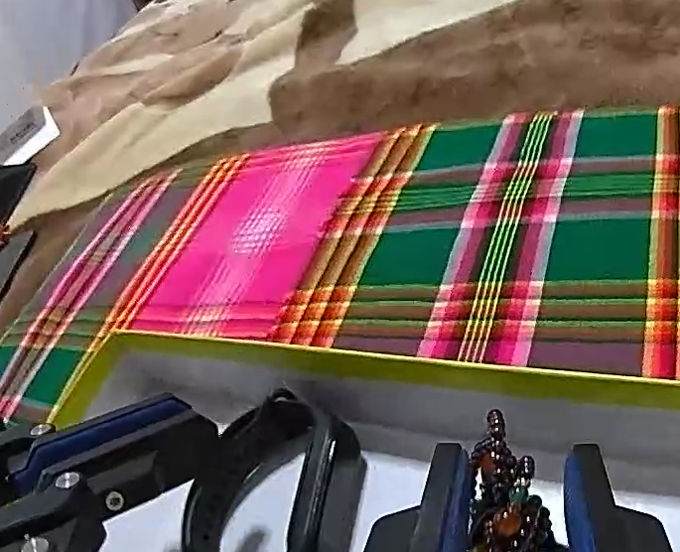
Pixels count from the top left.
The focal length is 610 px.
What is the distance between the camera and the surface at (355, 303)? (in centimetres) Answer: 24.2 centimetres
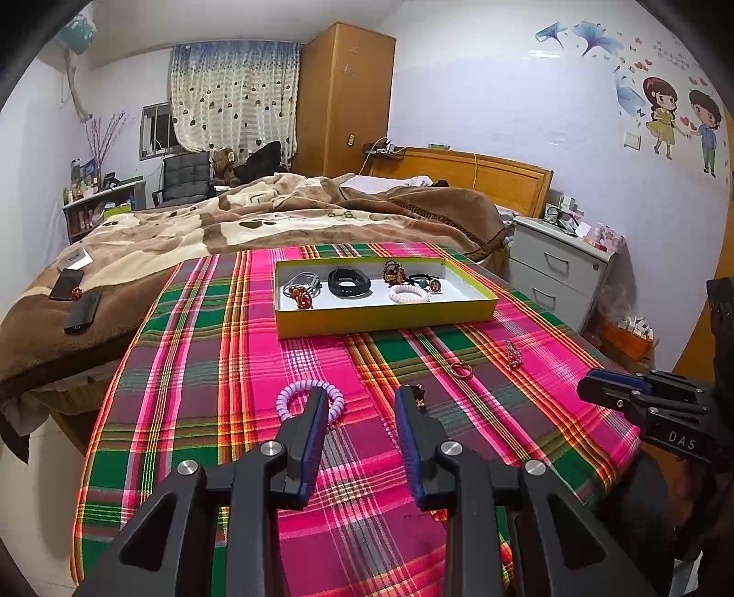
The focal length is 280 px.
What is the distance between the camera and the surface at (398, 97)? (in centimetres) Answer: 177.0 centimetres
